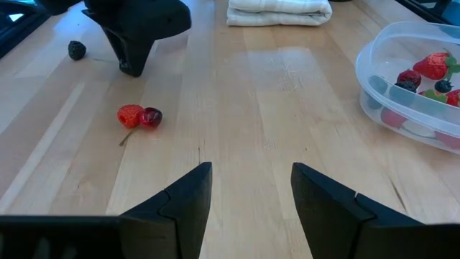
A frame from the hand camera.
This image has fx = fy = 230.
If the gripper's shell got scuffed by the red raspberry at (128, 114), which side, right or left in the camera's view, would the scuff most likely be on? left
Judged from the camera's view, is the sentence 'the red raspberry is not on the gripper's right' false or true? true
